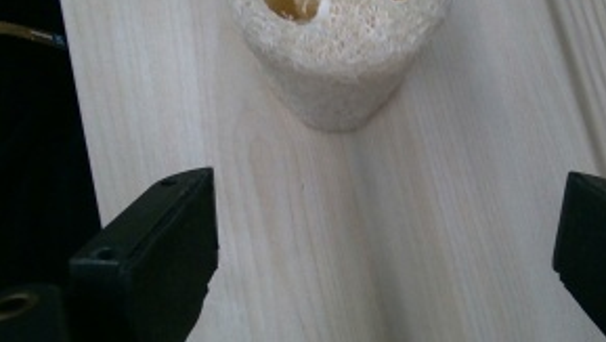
Tell me the distance between the camera and pixel <550, 238>. No need to be exact. Reply in plain English.
Answer: The range from the camera to pixel <550, 238> is 0.18 m.
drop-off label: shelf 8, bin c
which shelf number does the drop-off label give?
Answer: the label says shelf 8.
Depth to the sponge at <338, 7>, please. No need to be exact. Reply in plain English.
Answer: The distance from the camera to the sponge at <338, 7> comes out to 0.11 m.
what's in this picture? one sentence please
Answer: a pale, rough-textured piece that looks like a loofah sponge sits on a light wood-grain surface, with black gripper fingers at the left and right edges.
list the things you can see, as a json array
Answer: ["pale loofah-like sponge", "light wood-grain surface", "black gripper fingers"]
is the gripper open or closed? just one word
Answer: open
What distance separates pixel <439, 307> from the camera? No need to be exact. Reply in plain English.
Answer: Seen from the camera, pixel <439, 307> lies at a depth of 0.18 m.
